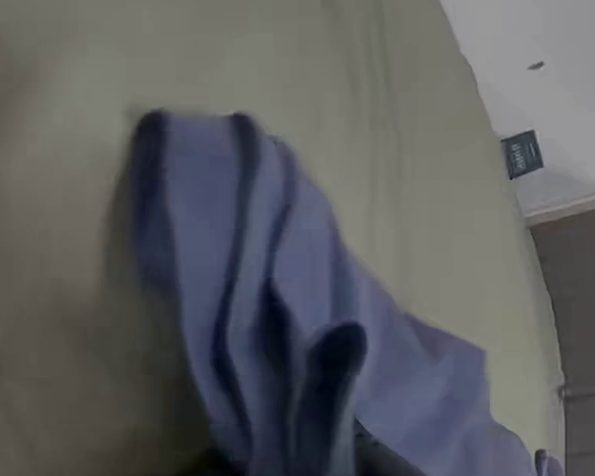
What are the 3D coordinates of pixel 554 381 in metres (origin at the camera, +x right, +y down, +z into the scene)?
(0.666, 0.379, 0.962)

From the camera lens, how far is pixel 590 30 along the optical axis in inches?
33.89

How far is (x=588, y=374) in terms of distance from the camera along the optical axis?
3.252 ft

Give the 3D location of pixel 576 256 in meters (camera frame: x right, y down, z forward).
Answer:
(0.899, 0.064, 1.212)

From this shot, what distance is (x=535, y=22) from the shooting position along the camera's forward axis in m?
0.886

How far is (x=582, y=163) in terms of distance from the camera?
1221 mm

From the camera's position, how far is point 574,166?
1.244 meters

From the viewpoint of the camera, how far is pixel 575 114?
108.1cm

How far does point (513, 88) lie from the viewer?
106.3 cm

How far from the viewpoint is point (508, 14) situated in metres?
0.888

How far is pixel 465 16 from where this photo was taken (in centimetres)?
92.1

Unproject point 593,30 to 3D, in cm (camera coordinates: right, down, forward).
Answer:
(75.9, -53.1, 85.6)
